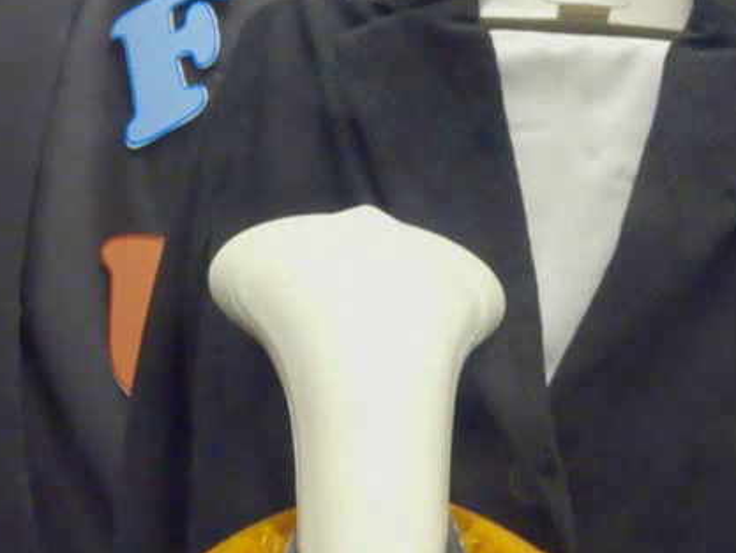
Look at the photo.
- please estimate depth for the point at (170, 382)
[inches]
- 10.4 in
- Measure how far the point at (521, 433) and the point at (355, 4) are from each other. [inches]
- 8.7 in
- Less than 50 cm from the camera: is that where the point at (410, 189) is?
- yes
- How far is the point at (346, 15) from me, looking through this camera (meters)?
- 0.244 m
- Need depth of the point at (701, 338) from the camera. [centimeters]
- 17.5 cm
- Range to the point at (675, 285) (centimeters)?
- 17.4 cm
